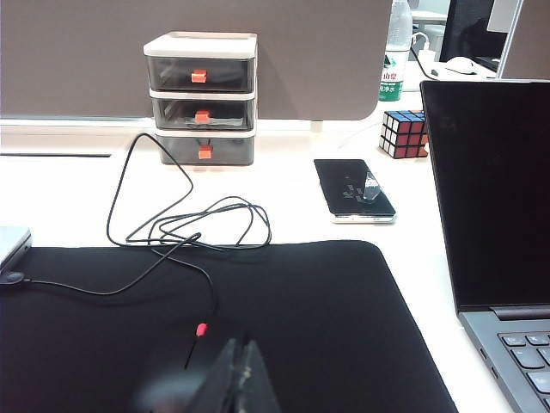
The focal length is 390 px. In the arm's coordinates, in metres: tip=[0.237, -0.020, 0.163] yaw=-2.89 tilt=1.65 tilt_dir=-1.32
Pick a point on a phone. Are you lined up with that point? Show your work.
Phone: pixel (354, 190)
Spot straight below the gripper: below the image
Error right in the image ≈ 0.098 m
Error up in the image ≈ 0.367 m
Image right, in the arm's axes = (cos(yaw), sin(yaw)) = (cos(-2.89), sin(-2.89)) = (-0.969, -0.249)
Image up, in the arm's axes = (-sin(yaw), cos(yaw)) = (0.249, -0.969)
Move = error right * image right + error up * image up = 0.098 * (-0.969, -0.249) + 0.367 * (0.249, -0.969) = (-0.004, -0.380) m
Goal = tip + move = (0.237, -0.020) + (-0.004, -0.380) = (0.233, -0.400) m
Distance to move = sqrt((-0.004)^2 + (-0.380)^2) = 0.380 m
Lined up (within 0.02 m)? 0.380 >= 0.02, so no
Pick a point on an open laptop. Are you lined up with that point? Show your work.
Open laptop: pixel (489, 190)
Spot straight below the gripper: below the image
Error right in the image ≈ 0.178 m
Error up in the image ≈ 0.227 m
Image right, in the arm's axes = (cos(yaw), sin(yaw)) = (cos(-2.89), sin(-2.89)) = (-0.969, -0.249)
Image up, in the arm's axes = (-sin(yaw), cos(yaw)) = (0.249, -0.969)
Move = error right * image right + error up * image up = 0.178 * (-0.969, -0.249) + 0.227 * (0.249, -0.969) = (-0.116, -0.264) m
Goal = tip + move = (0.237, -0.020) + (-0.116, -0.264) = (0.121, -0.284) m
Distance to move = sqrt((-0.116)^2 + (-0.264)^2) = 0.288 m
Lined up (within 0.02 m)? 0.288 >= 0.02, so no
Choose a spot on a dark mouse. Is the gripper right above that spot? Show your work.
Dark mouse: pixel (175, 370)
Spot straight below the gripper: below the image
Error right in the image ≈ -0.056 m
Error up in the image ≈ 0.109 m
Image right, in the arm's axes = (cos(yaw), sin(yaw)) = (cos(-2.89), sin(-2.89)) = (-0.969, -0.249)
Image up, in the arm's axes = (-sin(yaw), cos(yaw)) = (0.249, -0.969)
Move = error right * image right + error up * image up = -0.056 * (-0.969, -0.249) + 0.109 * (0.249, -0.969) = (0.081, -0.092) m
Goal = tip + move = (0.237, -0.020) + (0.081, -0.092) = (0.318, -0.112) m
Distance to move = sqrt(0.081^2 + (-0.092)^2) = 0.123 m
Lined up (within 0.02 m)? 0.123 >= 0.02, so no
